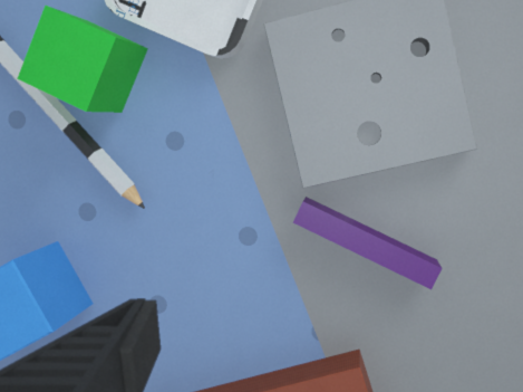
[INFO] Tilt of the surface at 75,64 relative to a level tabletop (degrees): 0 degrees
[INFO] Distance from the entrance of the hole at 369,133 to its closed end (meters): 0.004 m
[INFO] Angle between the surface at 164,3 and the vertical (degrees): 90 degrees
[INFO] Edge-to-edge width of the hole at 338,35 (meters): 0.006 m
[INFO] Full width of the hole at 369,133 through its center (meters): 0.010 m
